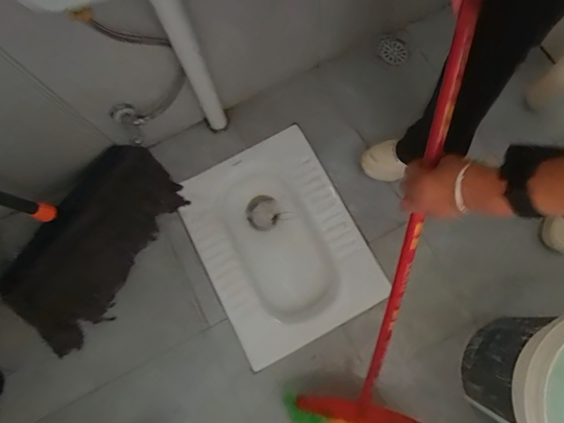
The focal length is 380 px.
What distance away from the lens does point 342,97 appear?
1077mm

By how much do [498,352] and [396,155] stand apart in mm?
510

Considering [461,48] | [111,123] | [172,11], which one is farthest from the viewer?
[111,123]

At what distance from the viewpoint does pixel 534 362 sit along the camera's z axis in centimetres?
58.6

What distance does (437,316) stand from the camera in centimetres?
94.4

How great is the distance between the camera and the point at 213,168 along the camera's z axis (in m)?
1.063

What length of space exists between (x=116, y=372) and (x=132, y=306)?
157 millimetres

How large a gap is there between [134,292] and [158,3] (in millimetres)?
690

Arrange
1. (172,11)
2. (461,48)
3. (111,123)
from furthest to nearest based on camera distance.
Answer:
(111,123) > (172,11) > (461,48)

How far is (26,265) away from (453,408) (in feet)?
3.676

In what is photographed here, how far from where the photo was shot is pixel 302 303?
0.983 meters

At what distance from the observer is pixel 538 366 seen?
57.7 cm

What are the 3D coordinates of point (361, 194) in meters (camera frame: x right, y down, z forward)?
(0.214, -0.045, 1.001)

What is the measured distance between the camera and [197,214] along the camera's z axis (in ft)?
3.408

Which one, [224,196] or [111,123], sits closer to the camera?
[111,123]

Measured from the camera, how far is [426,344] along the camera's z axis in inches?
36.60

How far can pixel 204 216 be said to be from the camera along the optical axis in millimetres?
1035

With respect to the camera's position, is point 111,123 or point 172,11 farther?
point 111,123

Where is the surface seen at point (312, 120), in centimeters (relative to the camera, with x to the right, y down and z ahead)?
(8.2, -24.6, 102.2)

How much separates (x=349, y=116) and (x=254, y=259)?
0.499 metres

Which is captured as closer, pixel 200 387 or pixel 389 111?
pixel 200 387

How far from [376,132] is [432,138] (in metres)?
0.701

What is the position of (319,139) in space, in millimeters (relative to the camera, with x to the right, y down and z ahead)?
(101, -195, 1023)
